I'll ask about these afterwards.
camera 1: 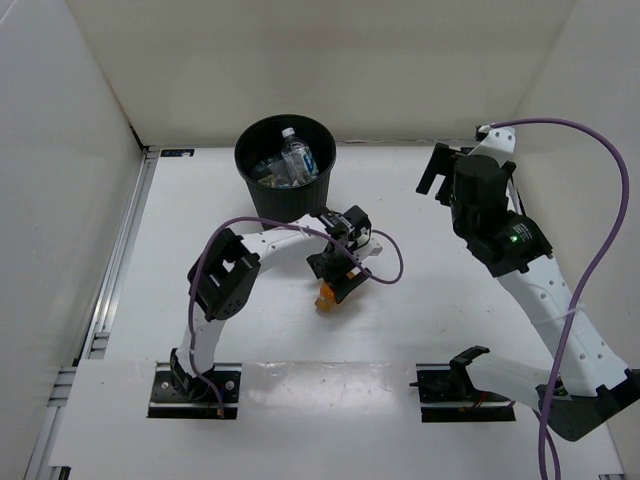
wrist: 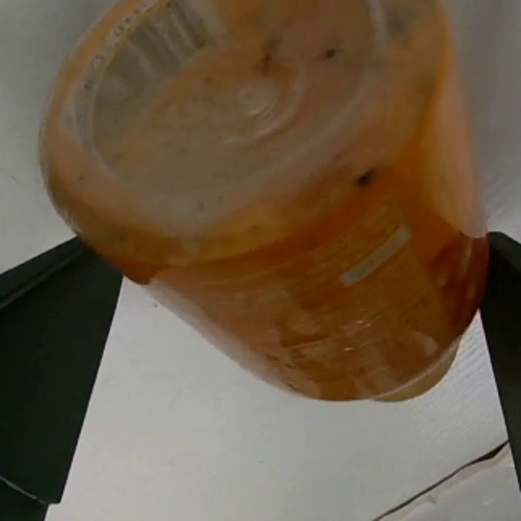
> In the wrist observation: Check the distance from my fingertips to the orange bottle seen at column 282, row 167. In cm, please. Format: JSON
{"result_cm": 6.1}
